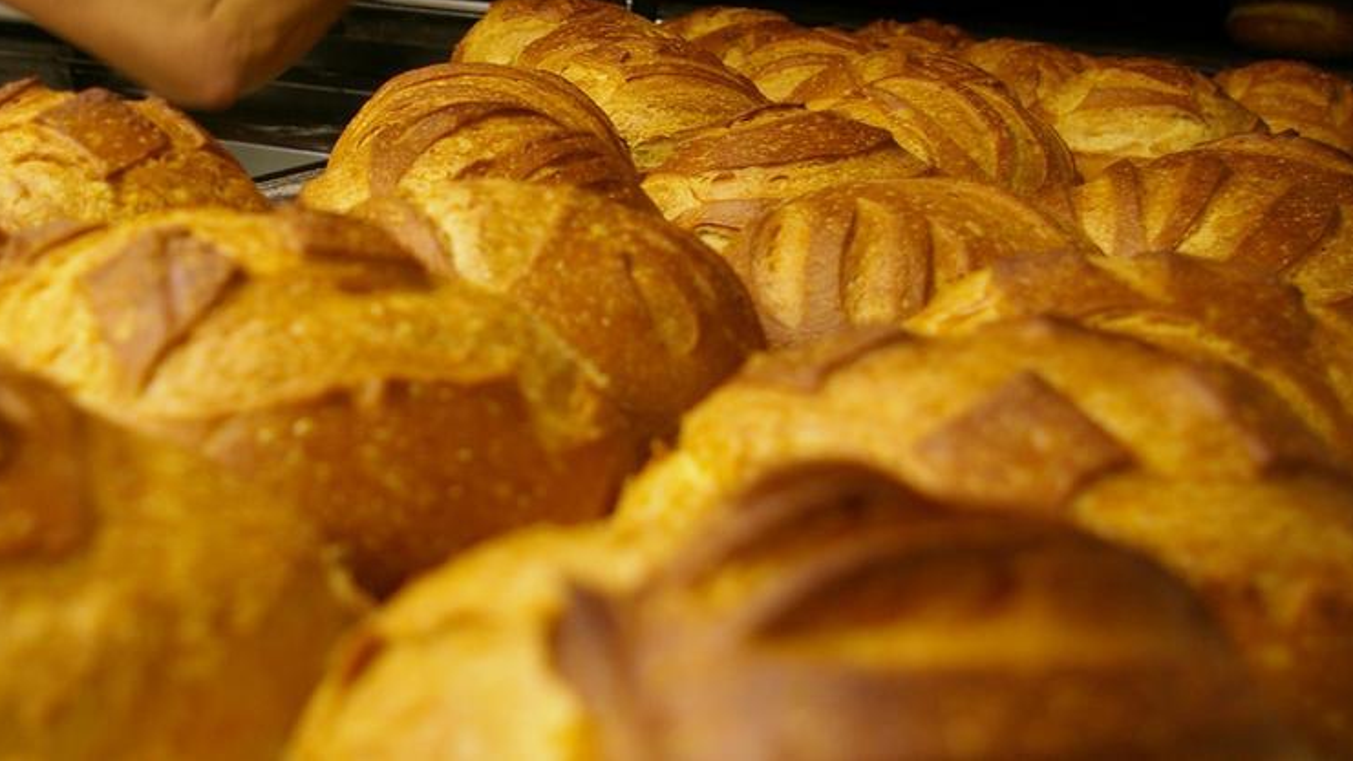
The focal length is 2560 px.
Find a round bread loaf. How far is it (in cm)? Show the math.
Location: (319, 377)
Endpoints: (4, 273), (620, 476)
Span in the image = sqrt((620 - 4)**2 + (476 - 273)**2) = 649 px
True span ~ 28.0 cm
Distance from the camera = focal length * true span / span in the image = 2560 * 28.0 / 649 = 110.4 cm
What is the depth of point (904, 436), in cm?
103.5
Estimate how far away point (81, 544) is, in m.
0.94
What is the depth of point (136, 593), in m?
0.94
